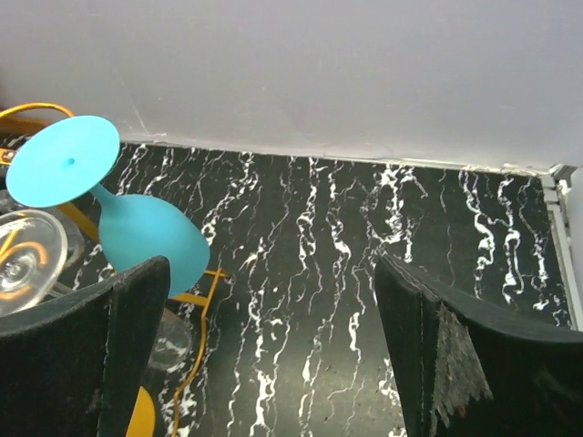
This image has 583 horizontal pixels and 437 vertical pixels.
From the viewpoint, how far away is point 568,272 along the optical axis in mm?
513

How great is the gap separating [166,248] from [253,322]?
0.807 feet

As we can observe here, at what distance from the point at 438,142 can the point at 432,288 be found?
565 millimetres

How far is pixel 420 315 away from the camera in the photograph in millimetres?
103

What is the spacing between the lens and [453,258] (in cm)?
53.4

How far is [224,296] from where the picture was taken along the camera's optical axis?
53.0 centimetres

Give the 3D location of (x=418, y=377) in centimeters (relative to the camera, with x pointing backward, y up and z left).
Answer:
(-10.5, -4.6, -3.7)

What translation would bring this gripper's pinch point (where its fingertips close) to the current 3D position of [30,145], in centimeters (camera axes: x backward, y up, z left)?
(-9.5, 7.0, 17.2)

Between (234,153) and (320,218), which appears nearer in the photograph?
(320,218)

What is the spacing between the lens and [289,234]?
57.6 cm

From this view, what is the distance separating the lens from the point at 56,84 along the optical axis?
64.1 cm

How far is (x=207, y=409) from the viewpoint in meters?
0.45

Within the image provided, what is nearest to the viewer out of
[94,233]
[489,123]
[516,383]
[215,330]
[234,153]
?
[516,383]

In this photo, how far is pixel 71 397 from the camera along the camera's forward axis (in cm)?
7.9

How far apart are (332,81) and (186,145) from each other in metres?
0.31

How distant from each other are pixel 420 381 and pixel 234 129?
61.2cm

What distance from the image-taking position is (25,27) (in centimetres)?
55.7

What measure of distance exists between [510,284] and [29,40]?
835 millimetres

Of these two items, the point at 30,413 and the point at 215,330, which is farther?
the point at 215,330

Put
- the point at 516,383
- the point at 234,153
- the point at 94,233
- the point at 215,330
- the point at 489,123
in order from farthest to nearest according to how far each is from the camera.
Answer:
the point at 234,153, the point at 489,123, the point at 215,330, the point at 94,233, the point at 516,383

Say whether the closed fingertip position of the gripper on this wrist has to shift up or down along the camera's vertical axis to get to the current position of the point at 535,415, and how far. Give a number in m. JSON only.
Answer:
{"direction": "down", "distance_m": 0.017}

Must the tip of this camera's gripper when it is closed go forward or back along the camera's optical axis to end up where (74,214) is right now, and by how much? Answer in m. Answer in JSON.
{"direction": "forward", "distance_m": 0.155}

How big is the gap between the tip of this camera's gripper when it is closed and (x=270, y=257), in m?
0.41

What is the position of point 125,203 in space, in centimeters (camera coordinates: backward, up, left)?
(-28.2, 1.5, 13.2)

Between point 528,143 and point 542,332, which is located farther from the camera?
point 528,143

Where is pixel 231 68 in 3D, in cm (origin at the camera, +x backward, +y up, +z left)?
(-55.5, 23.8, 9.4)

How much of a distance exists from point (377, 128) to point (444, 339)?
557 millimetres
